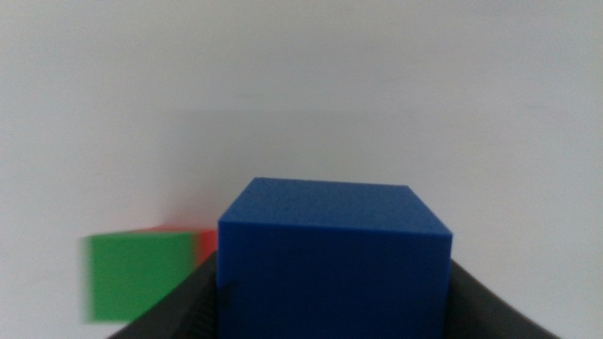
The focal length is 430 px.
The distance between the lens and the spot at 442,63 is 33.6 centimeters.
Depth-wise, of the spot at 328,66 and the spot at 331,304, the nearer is the spot at 331,304.
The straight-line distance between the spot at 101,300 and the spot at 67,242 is 13.7 centimeters.
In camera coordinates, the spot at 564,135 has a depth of 32.8 centimeters.
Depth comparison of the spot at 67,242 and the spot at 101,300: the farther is the spot at 67,242.
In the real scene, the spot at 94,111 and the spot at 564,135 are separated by 36.7 centimeters, point to point.
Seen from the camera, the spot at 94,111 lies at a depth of 34.1 centimeters.
